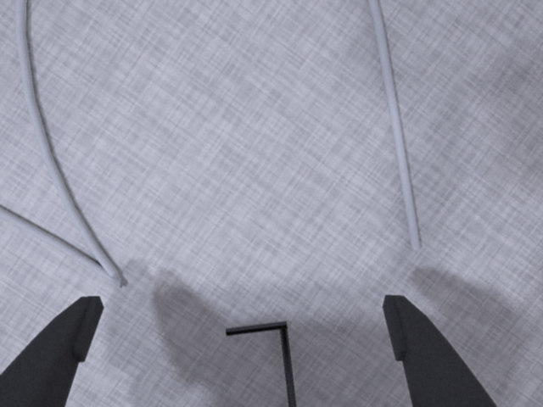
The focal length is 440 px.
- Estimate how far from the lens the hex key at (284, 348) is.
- 16.8 cm
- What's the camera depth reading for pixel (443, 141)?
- 16.5 cm
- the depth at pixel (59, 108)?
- 16.0 cm
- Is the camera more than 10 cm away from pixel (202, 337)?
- Yes
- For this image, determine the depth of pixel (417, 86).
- 16.3 cm
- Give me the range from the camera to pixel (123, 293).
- 16.7 cm
